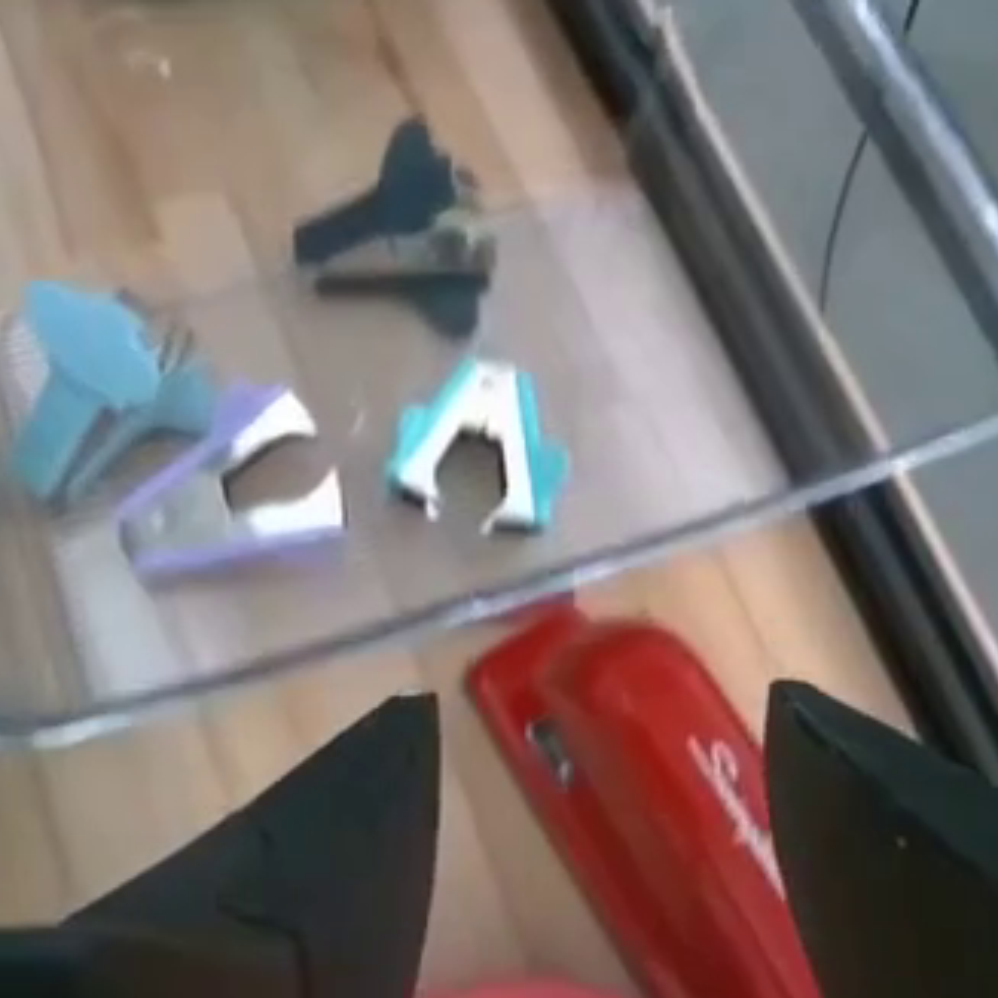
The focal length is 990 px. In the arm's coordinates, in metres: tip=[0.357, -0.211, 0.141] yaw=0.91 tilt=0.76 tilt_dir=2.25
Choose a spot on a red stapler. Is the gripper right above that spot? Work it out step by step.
Red stapler: at (651, 776)
Where the gripper would land: (431, 846)
Offset right in the picture ~ 0.038 m
Offset up in the picture ~ 0.010 m
Picture right, in the arm's axes = (cos(yaw), sin(yaw)) = (cos(0.91), sin(0.91)) = (0.614, 0.790)
Picture up, in the arm's axes = (-sin(yaw), cos(yaw)) = (-0.790, 0.614)
Move = offset right * picture right + offset up * picture up = 0.038 * (0.614, 0.790) + 0.010 * (-0.790, 0.614) = (0.015, 0.036) m
Goal = tip + move = (0.357, -0.211) + (0.015, 0.036) = (0.372, -0.175) m
Length of the move = sqrt(0.015**2 + 0.036**2) = 0.039 m
Lined up (within 0.02 m)? 0.039 >= 0.02, so no
